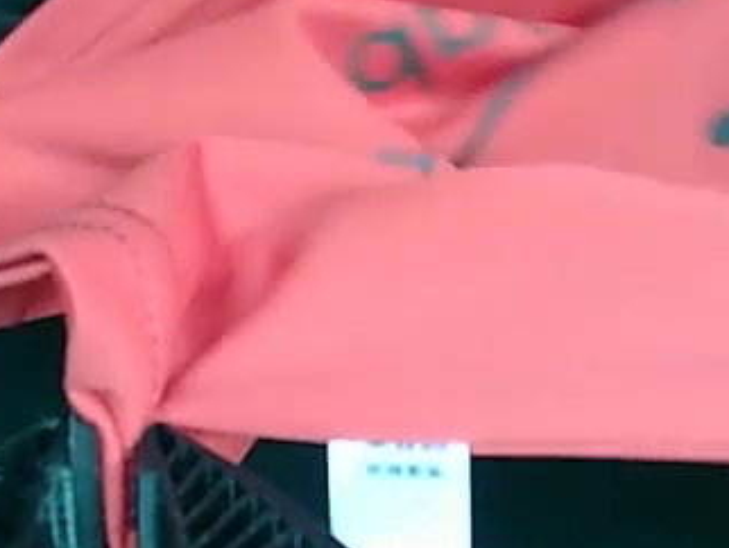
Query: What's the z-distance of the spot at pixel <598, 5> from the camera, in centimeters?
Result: 20 centimeters.
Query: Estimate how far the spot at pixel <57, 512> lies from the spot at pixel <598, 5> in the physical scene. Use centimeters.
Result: 14 centimeters.
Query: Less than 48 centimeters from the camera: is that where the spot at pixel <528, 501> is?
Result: Yes.
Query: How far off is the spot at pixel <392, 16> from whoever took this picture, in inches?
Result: 7 inches.
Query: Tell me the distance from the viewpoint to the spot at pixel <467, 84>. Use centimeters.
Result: 20 centimeters.
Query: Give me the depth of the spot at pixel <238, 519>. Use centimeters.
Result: 11 centimeters.
